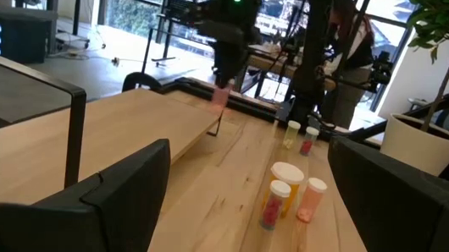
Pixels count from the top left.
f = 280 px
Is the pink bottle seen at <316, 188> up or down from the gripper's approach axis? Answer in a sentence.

For pointing at the pink bottle seen at <316, 188>, the required vertical shift in the tool frame is down.

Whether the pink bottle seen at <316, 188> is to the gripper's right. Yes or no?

Yes.

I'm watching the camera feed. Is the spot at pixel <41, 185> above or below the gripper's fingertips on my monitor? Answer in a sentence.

The spot at pixel <41, 185> appears below the gripper's fingertips in the image.

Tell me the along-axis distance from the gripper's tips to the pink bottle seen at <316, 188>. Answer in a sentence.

The forward distance from the fingertips along the tool axis to the pink bottle seen at <316, 188> is 22.2 cm.

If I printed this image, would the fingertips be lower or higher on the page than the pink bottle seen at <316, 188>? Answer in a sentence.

In the image, the fingertips appear higher than the pink bottle seen at <316, 188>.

